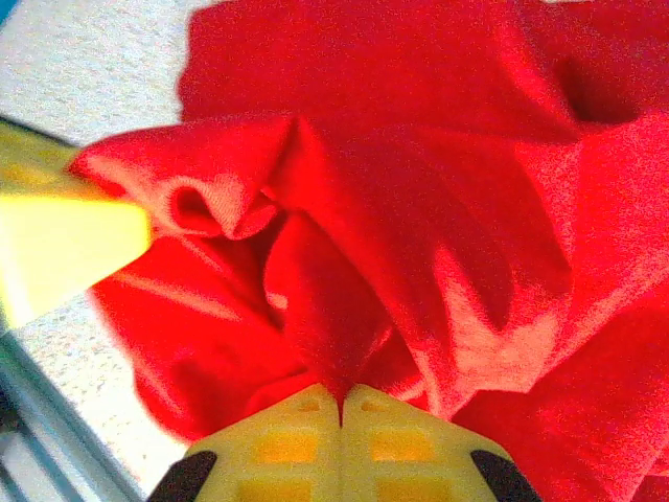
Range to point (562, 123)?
around 13.6cm

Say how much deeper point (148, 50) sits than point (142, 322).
around 19.8cm

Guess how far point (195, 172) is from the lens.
around 10.2cm

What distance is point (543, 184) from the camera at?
around 13.4cm

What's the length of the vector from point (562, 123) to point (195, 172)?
around 11.8cm

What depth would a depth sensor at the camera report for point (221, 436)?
around 6.8cm

